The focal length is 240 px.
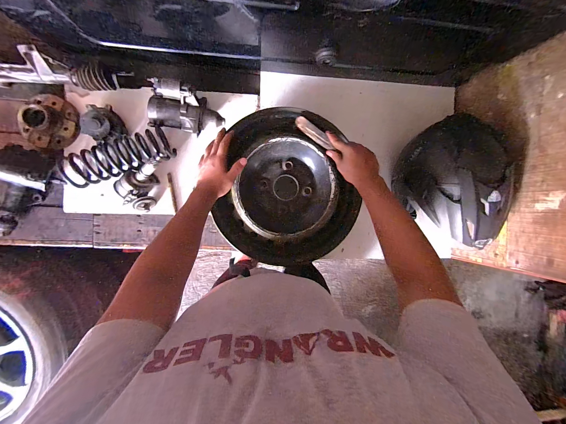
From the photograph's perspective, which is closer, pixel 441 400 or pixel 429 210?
pixel 441 400

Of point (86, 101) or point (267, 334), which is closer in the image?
point (267, 334)

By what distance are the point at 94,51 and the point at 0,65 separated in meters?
0.235

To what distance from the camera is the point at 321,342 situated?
0.849ft

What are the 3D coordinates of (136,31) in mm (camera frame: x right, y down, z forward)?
(-381, -467, 627)

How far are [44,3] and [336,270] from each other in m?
1.480

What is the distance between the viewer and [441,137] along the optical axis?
1.938ft

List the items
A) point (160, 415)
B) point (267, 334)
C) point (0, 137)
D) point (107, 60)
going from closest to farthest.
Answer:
point (160, 415) → point (267, 334) → point (107, 60) → point (0, 137)

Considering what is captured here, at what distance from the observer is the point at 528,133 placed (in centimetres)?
58.4

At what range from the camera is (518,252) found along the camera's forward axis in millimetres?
593

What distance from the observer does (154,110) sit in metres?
0.629

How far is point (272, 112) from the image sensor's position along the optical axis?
59.6cm

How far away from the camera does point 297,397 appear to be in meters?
0.200

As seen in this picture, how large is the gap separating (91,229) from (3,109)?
404 millimetres

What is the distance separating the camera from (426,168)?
0.612 m

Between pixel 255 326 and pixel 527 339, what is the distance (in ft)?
6.653

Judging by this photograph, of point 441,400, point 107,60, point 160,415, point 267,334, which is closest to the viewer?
point 160,415

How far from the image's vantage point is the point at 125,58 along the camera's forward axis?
2.027 ft

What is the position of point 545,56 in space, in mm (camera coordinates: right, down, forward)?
(596, -354, 549)

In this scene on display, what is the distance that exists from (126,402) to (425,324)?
0.330 m

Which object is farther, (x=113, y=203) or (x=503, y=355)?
(x=503, y=355)

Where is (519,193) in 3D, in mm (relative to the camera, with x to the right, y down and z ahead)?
(592, -47, 606)

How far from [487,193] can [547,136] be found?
190 millimetres
